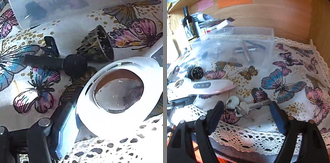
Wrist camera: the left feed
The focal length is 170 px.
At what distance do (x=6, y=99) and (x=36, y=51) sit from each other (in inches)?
2.24

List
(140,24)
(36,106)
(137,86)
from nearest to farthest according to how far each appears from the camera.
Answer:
(137,86) → (36,106) → (140,24)

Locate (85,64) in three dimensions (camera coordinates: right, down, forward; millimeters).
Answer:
(3, -14, 136)

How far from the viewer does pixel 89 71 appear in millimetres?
142

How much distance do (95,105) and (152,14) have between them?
0.457ft

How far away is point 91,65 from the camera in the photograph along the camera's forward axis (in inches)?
5.66

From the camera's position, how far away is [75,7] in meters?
0.179

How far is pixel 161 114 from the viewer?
11.2cm

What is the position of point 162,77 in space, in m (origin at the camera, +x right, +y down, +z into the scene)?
(0.057, -0.002, 0.109)

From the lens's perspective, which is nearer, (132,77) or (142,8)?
(132,77)

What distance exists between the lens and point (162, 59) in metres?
0.115

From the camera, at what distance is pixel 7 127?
0.127m

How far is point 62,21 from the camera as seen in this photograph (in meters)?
0.182

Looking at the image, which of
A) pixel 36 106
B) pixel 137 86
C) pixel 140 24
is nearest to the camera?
pixel 137 86

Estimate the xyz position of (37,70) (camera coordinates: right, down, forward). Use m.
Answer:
(-0.042, -0.009, 0.155)

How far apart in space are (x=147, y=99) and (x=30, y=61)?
4.35 inches

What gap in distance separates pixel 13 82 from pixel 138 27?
14.1cm

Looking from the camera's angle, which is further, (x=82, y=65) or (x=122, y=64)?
(x=82, y=65)

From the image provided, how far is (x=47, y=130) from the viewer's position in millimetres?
80

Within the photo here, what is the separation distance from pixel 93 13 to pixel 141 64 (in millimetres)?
107

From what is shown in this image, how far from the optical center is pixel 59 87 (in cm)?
14.1

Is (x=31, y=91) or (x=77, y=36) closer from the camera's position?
(x=31, y=91)

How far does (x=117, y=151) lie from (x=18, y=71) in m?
0.115
